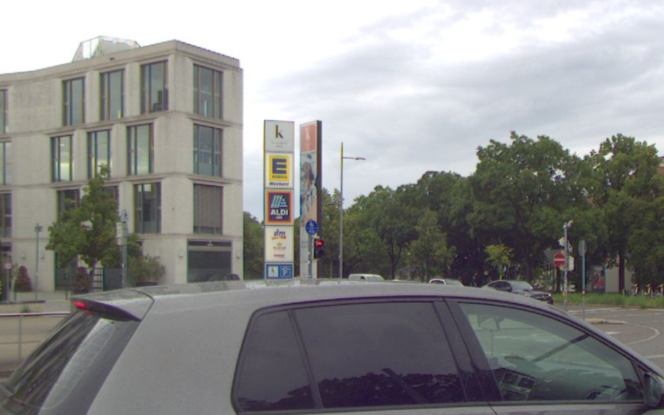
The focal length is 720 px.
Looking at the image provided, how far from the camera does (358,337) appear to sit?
12.0 ft

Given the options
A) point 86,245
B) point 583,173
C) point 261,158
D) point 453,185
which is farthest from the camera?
point 453,185

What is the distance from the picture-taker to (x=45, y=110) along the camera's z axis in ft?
185

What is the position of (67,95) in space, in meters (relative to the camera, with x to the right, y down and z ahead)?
(-19.66, -7.93, 55.73)

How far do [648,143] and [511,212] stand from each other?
12676 millimetres

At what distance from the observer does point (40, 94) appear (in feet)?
186

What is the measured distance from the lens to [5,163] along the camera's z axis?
66.8m

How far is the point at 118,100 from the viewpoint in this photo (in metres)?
52.6

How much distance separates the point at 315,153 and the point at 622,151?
4186 centimetres

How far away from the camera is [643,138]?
200 feet

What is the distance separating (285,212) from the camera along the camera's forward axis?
131ft

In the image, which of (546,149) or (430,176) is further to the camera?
(430,176)

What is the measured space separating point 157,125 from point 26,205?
1502 centimetres

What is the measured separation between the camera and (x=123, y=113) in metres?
51.7

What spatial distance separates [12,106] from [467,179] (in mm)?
37519

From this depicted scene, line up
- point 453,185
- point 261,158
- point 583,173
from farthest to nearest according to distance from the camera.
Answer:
point 453,185 → point 583,173 → point 261,158

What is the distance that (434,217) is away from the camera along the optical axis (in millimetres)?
67892

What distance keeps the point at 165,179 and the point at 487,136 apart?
2922cm

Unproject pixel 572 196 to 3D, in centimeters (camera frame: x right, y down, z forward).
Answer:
(2049, -86, 6049)

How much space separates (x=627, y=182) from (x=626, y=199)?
421 cm

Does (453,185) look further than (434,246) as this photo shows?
Yes

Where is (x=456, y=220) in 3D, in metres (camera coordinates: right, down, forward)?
(11.56, 1.18, 66.29)
